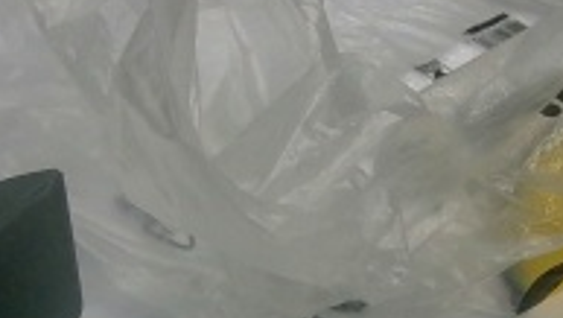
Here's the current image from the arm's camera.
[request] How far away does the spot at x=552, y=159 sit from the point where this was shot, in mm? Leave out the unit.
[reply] 168
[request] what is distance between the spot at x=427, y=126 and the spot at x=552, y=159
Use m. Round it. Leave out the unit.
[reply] 0.04
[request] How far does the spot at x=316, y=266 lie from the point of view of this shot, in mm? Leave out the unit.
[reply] 156
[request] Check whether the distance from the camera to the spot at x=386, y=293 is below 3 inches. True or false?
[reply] False
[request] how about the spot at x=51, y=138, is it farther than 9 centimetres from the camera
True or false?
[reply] True
